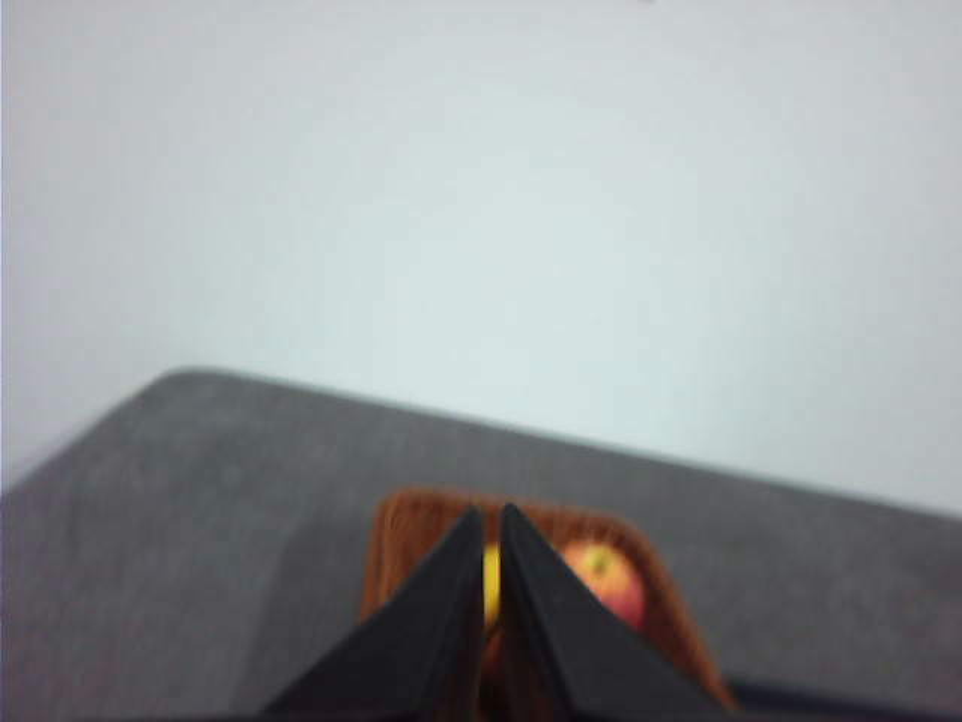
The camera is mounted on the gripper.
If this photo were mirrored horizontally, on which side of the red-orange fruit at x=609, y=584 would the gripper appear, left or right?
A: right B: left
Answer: A
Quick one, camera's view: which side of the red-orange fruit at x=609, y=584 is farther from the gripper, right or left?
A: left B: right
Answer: B
